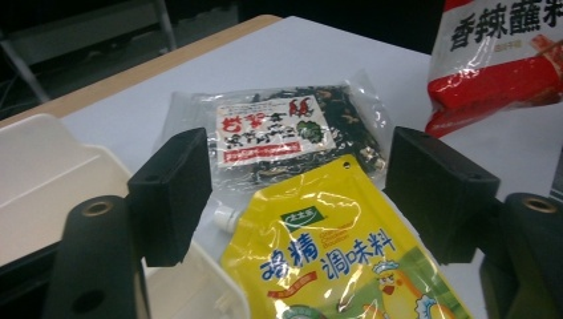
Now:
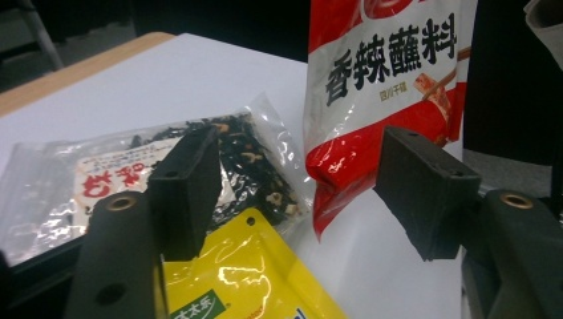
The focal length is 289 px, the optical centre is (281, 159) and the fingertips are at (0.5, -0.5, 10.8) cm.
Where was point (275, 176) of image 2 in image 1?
[368, 136]
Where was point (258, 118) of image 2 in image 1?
[356, 91]
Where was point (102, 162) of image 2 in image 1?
[234, 109]
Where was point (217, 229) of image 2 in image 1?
[318, 167]
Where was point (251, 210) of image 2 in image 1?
[348, 157]
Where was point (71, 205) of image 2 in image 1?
[215, 135]
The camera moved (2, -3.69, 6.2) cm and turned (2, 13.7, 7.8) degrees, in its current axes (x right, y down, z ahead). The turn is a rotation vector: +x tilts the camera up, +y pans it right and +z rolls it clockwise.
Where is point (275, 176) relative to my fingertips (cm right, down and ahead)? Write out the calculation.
Same point in image 1: (368, 136)
Lens distortion: small
With the camera's turn undone = (368, 136) rotated by (-2, -13.7, -7.8) degrees = (293, 140)
Disparity in y = 140 - 176 = -36 px
Pixels from centre = 140 - 159 = -19 px
Depth = (focal length · move down - pixels from centre · move ahead) / disparity = (289 · (-3.69) - (-19) · 6.2) / (-36) = (-1066.41 - (-117.8)) / (-36) = -948.61 / (-36) = 26.4 cm
Right of the camera = (x - centre x) · depth / focal length = (275 - 281) · 26.4 / 289 = -0.5 cm
Down from the camera = (y - centre y) · depth / focal length = (176 - 159) · 26.4 / 289 = 1.6 cm
From the fingertips = (right, down, depth) - fingertips = (-0.5, 1.6, 26.4) - (0.5, -0.5, 10.8) = (-1.0, 2.1, 15.6) cm
Would closing now pinch that exact spot? no
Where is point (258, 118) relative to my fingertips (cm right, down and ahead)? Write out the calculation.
Same point in image 1: (356, 91)
Lens distortion: small, but the parallax is too slight for a reliable depth
Depth ≈ 33.8 cm
Right of the camera = (x - centre x) · depth / focal length = (258 - 281) · 33.8 / 289 = -2.7 cm
Down from the camera = (y - centre y) · depth / focal length = (118 - 159) · 33.8 / 289 = -4.8 cm
From the fingertips = (right, down, depth) - fingertips = (-2.7, -4.8, 33.8) - (0.5, -0.5, 10.8) = (-3.2, -4.3, 23.0) cm
Would closing now pinch that exact spot? no
